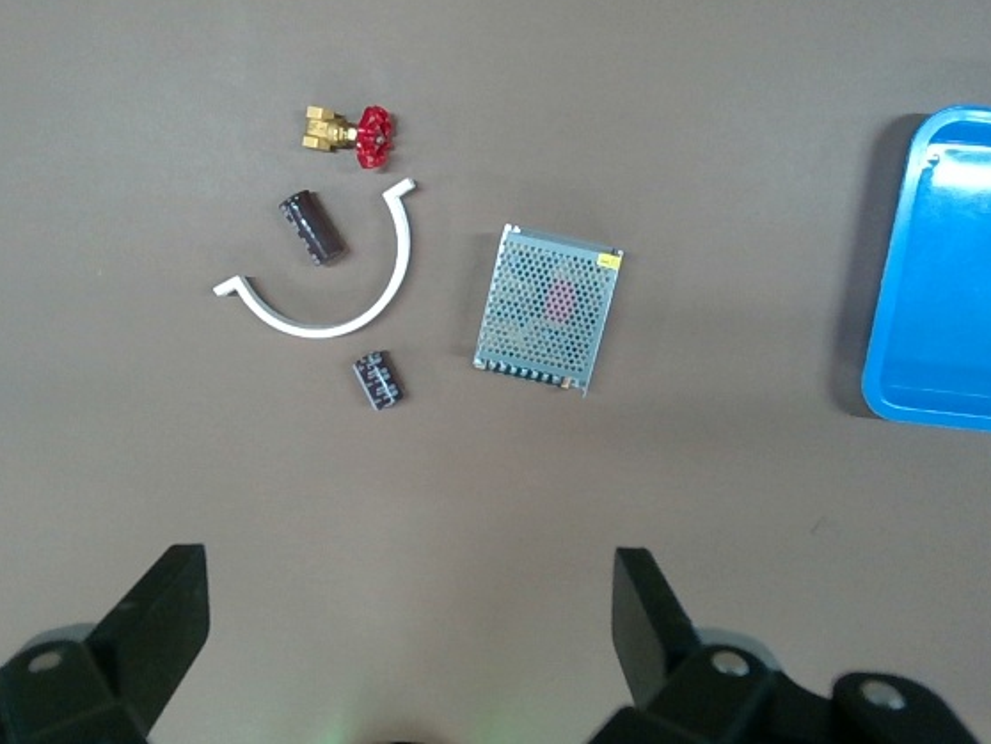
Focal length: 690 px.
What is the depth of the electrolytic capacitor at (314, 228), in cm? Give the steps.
True span ≈ 6.6 cm
Edges: (293, 194), (335, 260)
Apparent span = sqrt((335 - 293)^2 + (260 - 194)^2) = 78 px
Depth = focal length * true span / apparent span = 690 * 6.6 / 78 = 58.4 cm
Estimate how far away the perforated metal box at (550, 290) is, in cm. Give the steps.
True span ≈ 12.4 cm
Edges: (528, 379), (564, 238)
Apparent span = sqrt((564 - 528)^2 + (379 - 238)^2) = 146 px
Depth = focal length * true span / apparent span = 690 * 12.4 / 146 = 58.6 cm
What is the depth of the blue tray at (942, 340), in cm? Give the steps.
True span ≈ 25.7 cm
Edges: (939, 114), (939, 423)
Apparent span = 423 - 114 = 309 px
Depth = focal length * true span / apparent span = 690 * 25.7 / 309 = 57.4 cm
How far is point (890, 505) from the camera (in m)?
0.63
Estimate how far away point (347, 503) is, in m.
0.65
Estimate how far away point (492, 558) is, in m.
0.66
